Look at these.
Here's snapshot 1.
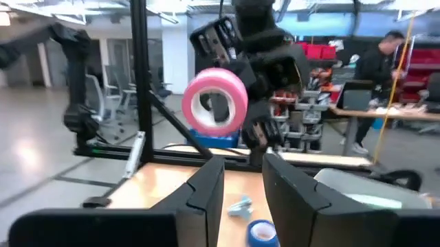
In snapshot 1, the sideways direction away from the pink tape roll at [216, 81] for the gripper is right.
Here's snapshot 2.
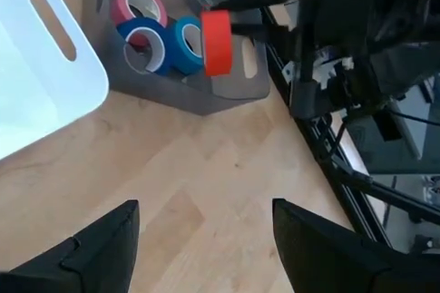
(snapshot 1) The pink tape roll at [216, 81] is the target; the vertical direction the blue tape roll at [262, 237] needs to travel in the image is up.
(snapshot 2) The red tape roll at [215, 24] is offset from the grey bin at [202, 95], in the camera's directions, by 1 cm to the right, 5 cm up and 5 cm back.
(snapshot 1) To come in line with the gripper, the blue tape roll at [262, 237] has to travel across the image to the left.
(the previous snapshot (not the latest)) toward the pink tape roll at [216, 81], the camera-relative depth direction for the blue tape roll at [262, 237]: closer
